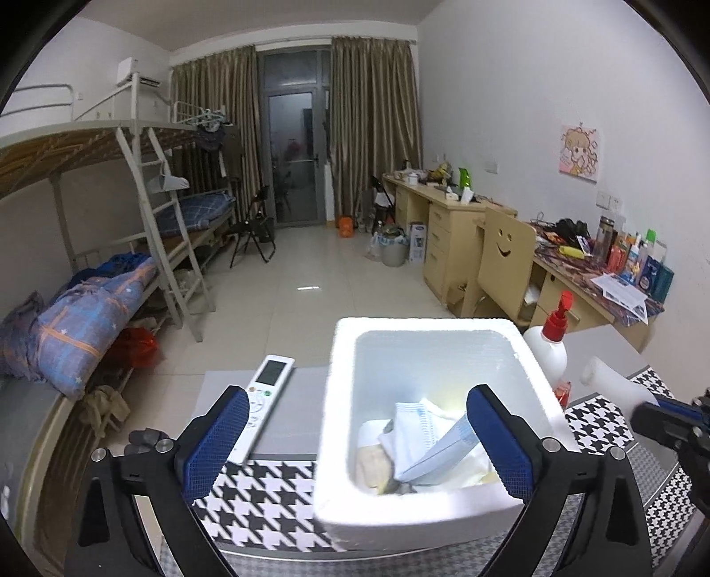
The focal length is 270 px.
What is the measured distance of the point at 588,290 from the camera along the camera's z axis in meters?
0.649

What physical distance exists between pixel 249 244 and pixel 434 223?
2.282 meters

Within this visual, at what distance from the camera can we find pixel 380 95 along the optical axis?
2.705 meters

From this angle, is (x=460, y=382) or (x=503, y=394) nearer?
(x=503, y=394)

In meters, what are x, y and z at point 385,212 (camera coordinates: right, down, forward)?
(0.320, -1.085, 2.920)

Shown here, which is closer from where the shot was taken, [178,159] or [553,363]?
[553,363]

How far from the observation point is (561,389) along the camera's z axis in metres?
0.324

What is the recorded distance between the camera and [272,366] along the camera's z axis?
0.399 meters

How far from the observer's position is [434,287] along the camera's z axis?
2.063 meters

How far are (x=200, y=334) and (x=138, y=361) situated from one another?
1.648 feet

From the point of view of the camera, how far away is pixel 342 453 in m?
0.142

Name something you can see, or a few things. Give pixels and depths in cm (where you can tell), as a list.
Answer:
- white foam box (426,326): 24.3 cm
- white remote control (262,400): 34.2 cm
- blue face mask (439,444)

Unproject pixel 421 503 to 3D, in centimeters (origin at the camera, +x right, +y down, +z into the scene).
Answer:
(3.3, 10.1, 11.3)

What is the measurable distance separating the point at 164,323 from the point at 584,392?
239.9 centimetres

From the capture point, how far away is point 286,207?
3572 mm

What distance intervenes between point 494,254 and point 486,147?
136.9 centimetres

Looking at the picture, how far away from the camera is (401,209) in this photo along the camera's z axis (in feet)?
8.615
